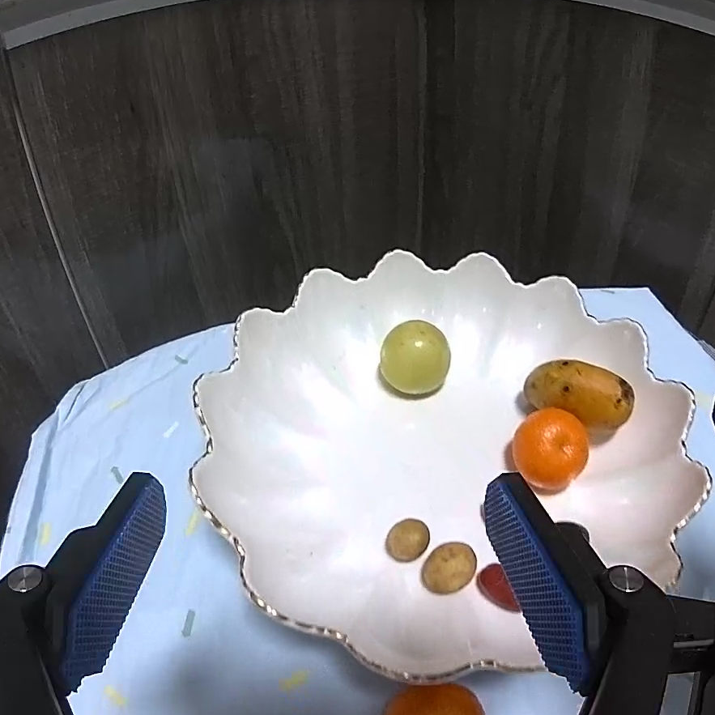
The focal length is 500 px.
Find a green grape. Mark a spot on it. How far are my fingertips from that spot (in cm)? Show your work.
Where the fingertips would meet: pixel (323, 476), depth ≈ 13.1 cm
Green grape: pixel (413, 354), depth ≈ 30.9 cm
Ahead = object depth - fingertip depth = 30.9 - 13.1 = 17.8 cm
Right of the fingertips ≈ 5.6 cm
Down from the fingertips ≈ -3.0 cm
Total distance = √(ahead² + right² + down²) = √(17.8² + 5.6² + (-3.0)²) = 18.9 cm
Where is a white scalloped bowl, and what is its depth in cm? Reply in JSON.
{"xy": [314, 460], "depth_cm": 29.5}
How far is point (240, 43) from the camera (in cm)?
35.9
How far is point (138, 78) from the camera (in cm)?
32.0
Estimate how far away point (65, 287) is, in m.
0.363
